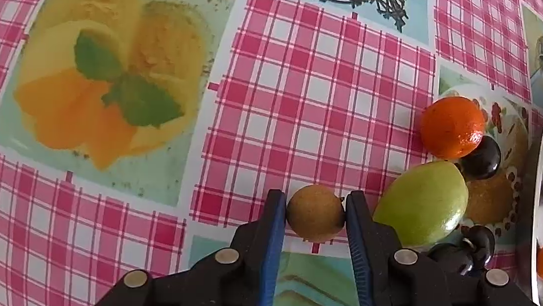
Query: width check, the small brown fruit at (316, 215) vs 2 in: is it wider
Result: No.
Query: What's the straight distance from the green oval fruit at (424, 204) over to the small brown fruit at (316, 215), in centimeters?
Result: About 5.0 cm.
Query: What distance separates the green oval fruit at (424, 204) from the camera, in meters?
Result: About 0.127 m.
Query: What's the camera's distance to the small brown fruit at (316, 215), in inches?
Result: About 4.6 in.
